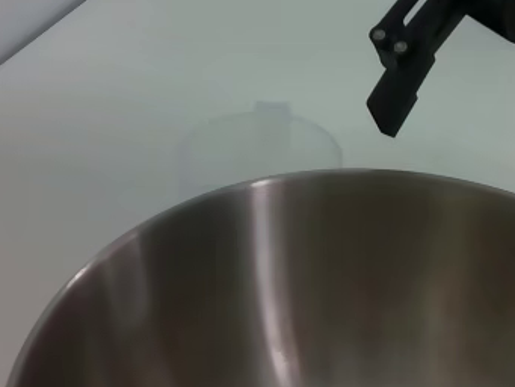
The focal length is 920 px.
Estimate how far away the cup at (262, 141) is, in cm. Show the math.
Real span: about 9.2 cm
Opposite edges: (176, 160), (324, 128)
Apparent span = sqrt((324 - 176)^2 + (160 - 128)^2) = 151 px
Distance from the camera = focal length * real span / apparent span = 920 * 9.2 / 151 = 56.1 cm
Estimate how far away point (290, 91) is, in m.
0.598
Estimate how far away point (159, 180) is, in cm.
50.8
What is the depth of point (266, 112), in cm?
57.1
